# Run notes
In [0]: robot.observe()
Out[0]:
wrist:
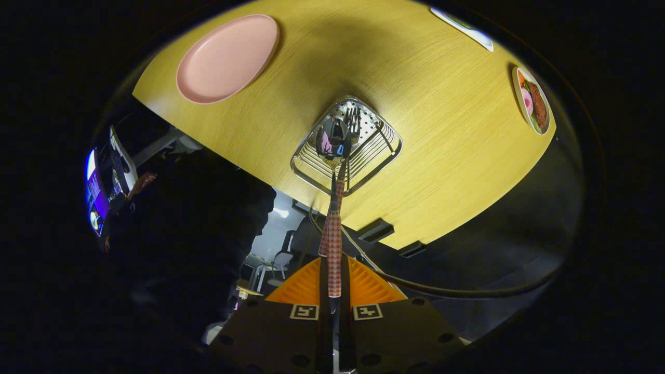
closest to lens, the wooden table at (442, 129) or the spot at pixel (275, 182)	wooden table at (442, 129)
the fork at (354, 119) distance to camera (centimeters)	20
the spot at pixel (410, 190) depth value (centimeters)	30
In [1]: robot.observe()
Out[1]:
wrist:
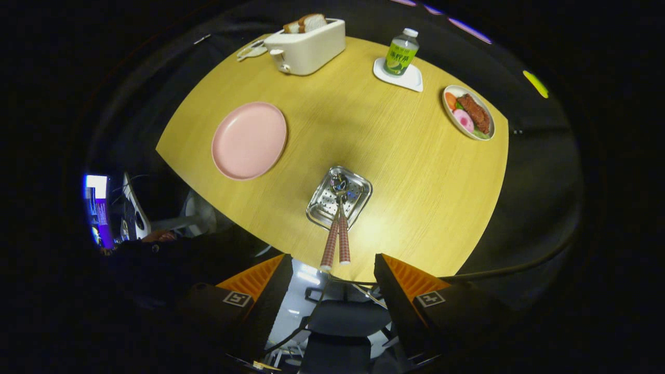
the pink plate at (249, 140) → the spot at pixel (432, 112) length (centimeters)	44
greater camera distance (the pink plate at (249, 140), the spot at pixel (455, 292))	pink plate at (249, 140)
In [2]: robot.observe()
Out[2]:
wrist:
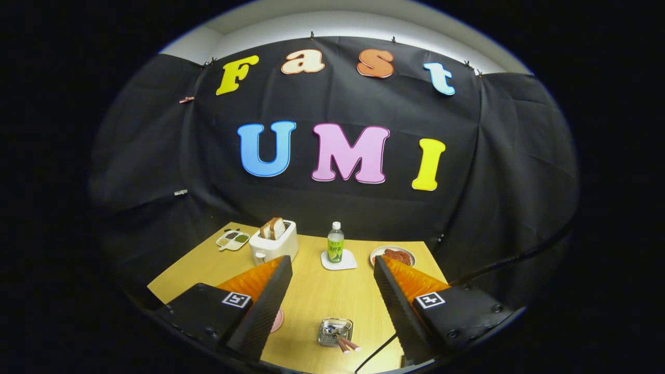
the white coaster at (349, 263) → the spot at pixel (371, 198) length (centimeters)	38
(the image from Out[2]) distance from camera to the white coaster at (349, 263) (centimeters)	63
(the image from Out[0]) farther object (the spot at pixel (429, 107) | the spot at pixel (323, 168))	spot at pixel (323, 168)
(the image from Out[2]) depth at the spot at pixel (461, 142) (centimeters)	71
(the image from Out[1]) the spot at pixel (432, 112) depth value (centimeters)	32
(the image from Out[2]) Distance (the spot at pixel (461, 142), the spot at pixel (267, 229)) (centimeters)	106
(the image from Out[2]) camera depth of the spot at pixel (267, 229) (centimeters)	58
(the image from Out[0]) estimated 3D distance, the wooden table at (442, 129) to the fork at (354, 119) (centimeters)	13
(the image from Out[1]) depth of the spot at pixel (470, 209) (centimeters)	32
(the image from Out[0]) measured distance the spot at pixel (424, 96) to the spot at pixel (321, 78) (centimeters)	14
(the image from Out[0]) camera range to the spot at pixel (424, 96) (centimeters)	17
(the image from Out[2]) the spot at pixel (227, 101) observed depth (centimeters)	71
